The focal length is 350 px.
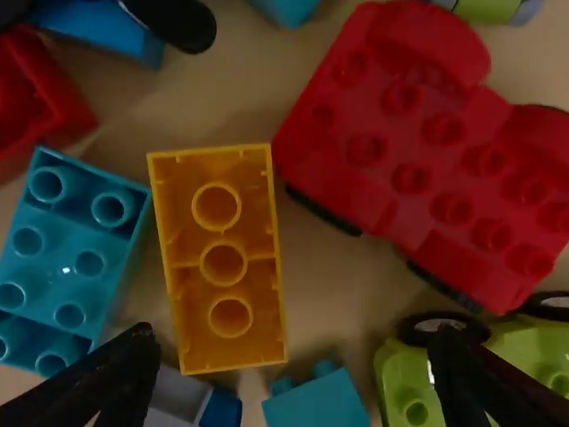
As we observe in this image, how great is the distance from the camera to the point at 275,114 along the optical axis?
4.52 inches

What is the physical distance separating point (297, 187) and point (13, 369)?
11.8 centimetres

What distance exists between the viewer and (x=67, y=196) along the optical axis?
93 mm

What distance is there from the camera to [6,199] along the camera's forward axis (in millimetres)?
113

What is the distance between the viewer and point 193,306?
103mm

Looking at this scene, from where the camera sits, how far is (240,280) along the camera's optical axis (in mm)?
104

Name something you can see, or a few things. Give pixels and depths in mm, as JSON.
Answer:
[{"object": "yellow-orange brick", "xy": [223, 258], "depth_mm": 104}, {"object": "teal brick", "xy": [64, 258], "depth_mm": 96}]

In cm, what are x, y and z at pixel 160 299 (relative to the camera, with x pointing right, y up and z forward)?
(-4.3, -3.0, 12.2)

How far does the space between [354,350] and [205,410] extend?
5.7 centimetres

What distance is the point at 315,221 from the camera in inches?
4.79

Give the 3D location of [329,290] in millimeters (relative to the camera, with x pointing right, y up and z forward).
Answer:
(16, -28, 126)

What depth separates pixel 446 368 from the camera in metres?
0.09

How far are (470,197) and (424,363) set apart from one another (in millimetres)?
54

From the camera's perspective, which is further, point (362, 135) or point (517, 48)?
point (517, 48)

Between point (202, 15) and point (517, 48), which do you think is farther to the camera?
point (517, 48)

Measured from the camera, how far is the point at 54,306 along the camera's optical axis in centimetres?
9.7

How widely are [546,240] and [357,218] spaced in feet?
0.20
